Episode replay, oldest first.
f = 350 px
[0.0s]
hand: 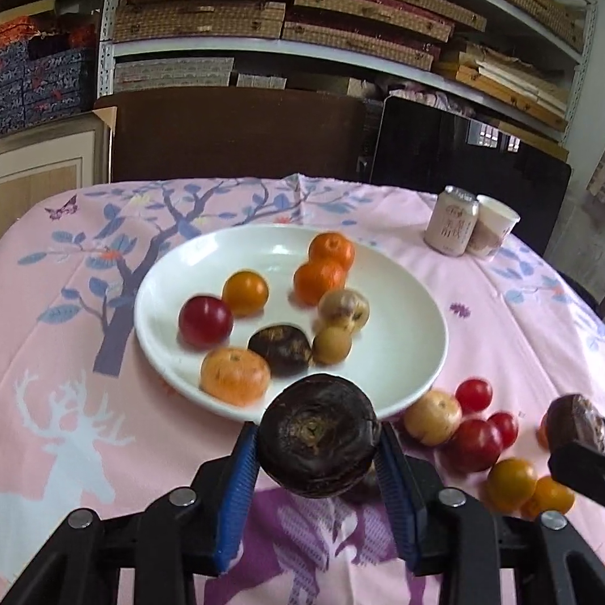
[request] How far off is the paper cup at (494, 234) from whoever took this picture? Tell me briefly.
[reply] Approximately 447 mm.
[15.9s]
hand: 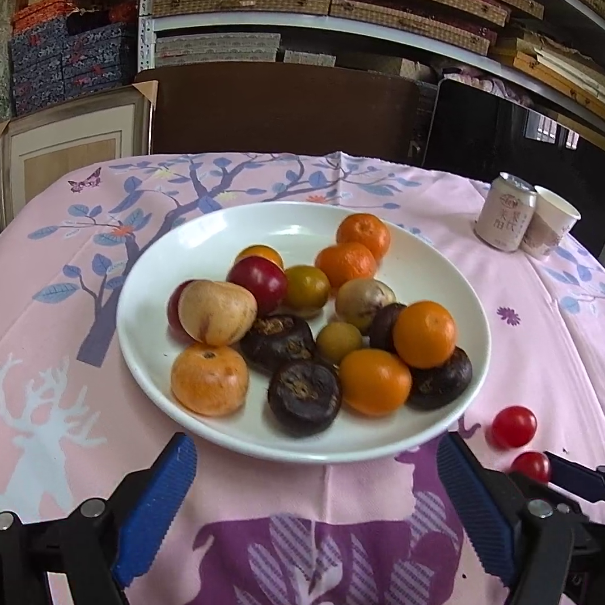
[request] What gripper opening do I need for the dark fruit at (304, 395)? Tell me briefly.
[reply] Close to 37 mm.
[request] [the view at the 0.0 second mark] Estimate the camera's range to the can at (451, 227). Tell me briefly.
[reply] It's 443 mm away.
